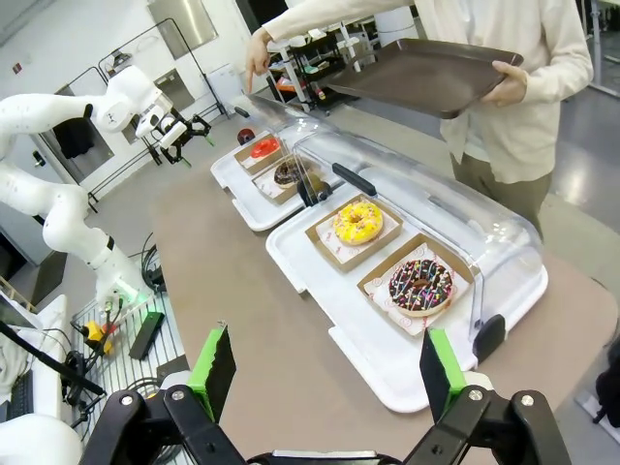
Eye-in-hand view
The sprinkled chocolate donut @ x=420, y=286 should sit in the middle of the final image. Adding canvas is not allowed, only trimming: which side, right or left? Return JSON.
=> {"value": "left"}
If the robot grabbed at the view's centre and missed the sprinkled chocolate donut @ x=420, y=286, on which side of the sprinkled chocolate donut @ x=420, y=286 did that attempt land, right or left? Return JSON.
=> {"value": "left"}
